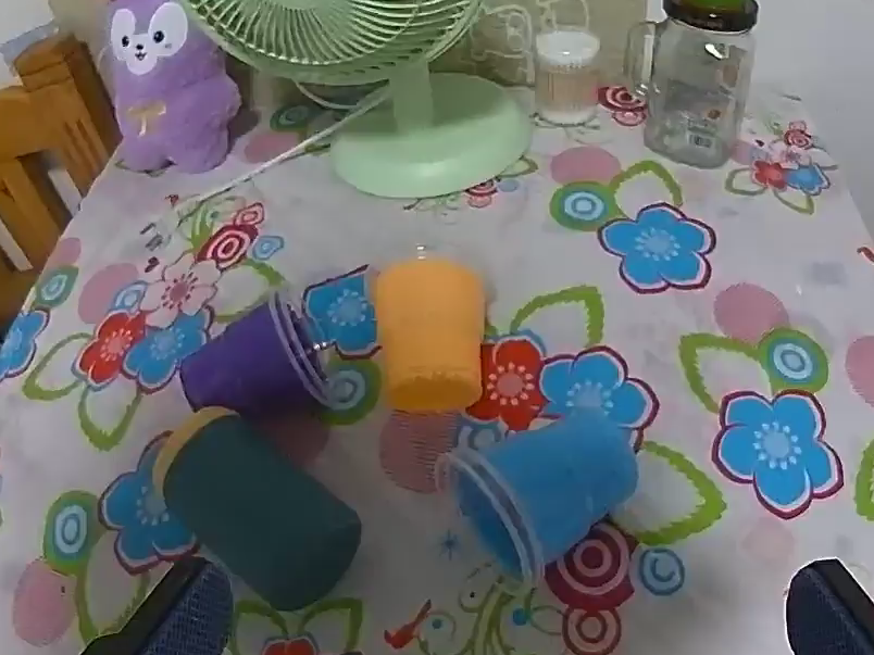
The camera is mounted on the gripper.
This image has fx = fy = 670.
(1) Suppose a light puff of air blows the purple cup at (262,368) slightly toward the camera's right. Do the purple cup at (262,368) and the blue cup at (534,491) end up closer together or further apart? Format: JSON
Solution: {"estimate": "closer together"}
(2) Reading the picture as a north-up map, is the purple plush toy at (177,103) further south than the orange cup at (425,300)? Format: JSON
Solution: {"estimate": "no"}
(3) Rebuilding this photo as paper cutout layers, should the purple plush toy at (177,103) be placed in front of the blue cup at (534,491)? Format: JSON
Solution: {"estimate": "no"}
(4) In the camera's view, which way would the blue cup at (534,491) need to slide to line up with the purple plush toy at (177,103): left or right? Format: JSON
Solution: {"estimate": "left"}
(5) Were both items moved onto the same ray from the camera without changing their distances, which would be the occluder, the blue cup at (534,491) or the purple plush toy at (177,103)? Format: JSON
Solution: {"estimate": "the blue cup"}
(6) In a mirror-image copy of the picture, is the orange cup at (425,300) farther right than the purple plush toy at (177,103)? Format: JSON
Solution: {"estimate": "no"}
